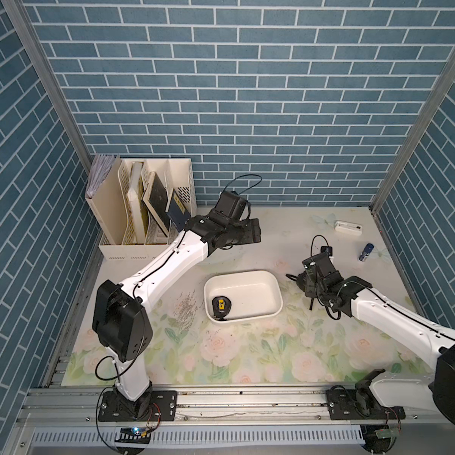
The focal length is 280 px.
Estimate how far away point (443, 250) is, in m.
0.879
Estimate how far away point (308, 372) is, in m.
0.816
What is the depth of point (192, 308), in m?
0.935
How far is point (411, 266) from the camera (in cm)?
104.5
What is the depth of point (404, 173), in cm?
108.0
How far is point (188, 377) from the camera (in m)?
0.802
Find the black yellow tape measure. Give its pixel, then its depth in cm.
(221, 305), 90.5 cm
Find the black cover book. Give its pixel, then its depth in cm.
(156, 200), 101.0 cm
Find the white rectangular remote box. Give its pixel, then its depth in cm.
(351, 228), 113.8 cm
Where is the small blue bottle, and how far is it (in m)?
(369, 247), 0.988 m
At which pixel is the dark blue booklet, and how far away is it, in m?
(177, 212), 1.069 m
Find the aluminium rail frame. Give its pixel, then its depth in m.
(257, 421), 0.734 m
